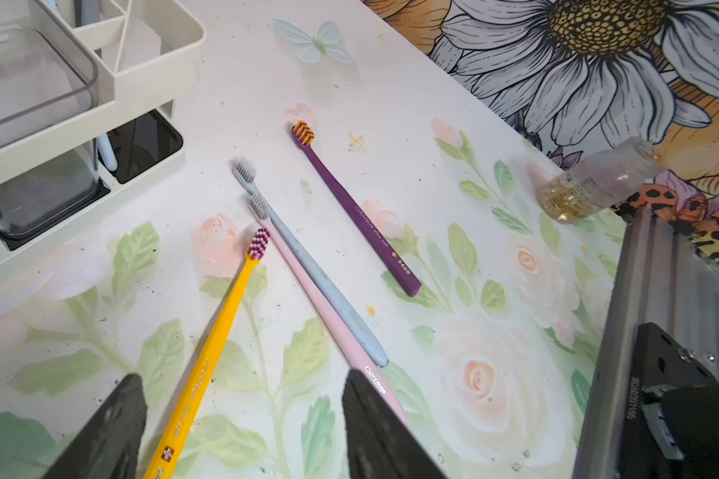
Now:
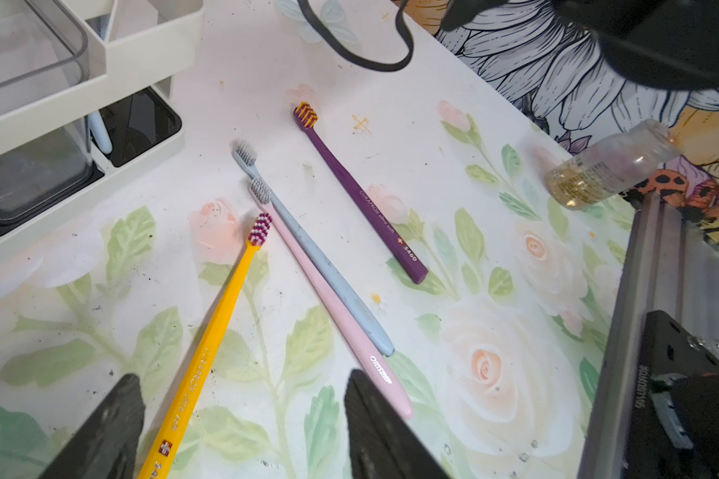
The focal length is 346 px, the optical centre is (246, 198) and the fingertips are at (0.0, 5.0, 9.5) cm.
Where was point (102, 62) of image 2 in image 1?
[111, 90]
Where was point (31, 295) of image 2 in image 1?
[41, 306]
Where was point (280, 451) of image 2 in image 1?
[278, 458]
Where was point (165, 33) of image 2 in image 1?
[169, 61]
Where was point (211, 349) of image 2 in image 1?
[211, 359]
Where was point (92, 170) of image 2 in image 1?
[98, 186]
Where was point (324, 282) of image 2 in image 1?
[321, 295]
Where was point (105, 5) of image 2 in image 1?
[114, 37]
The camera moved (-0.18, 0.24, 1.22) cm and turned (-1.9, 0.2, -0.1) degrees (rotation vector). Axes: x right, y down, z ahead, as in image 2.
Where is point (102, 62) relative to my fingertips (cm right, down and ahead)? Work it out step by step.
Match in image 1: (111, 90)
Lens distortion: small, but non-square pixels can throw off triangulation
Depth by eye ~ 16.2 cm
Right of the camera ~ -6.8 cm
Down from the camera ~ -6.0 cm
From the fingertips = (right, down, depth) - fingertips = (-6.8, -6.0, 16.2) - (0.0, 5.0, 9.5) = (-6.8, -11.0, 6.7) cm
Would closing now pinch that exact spot? no
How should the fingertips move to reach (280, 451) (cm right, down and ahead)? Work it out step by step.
Match in image 1: (278, 458)
Lens distortion: small
With the camera's turn undone = (278, 458) rotated by (1.9, -0.2, 0.1) degrees = (276, 440)
Parallax in y = 440 - 451 = -11 px
Pixels from centre = 440 - 198 = 242 px
Depth = (focal length * move down - pixels from centre * move ahead) / parallax = (346 * 0.24 - 242 * 1.22) / (-11) = (83.04 - 295.24) / (-11) = -212.2 / (-11) = 19.3 cm
Right of the camera ~ 1.9 cm
Down from the camera ~ 13.2 cm
From the fingertips = (right, down, depth) - fingertips = (1.9, 13.2, 19.3) - (0.0, 5.0, 9.5) = (1.9, 8.2, 9.8) cm
Would closing now pinch that exact spot? no
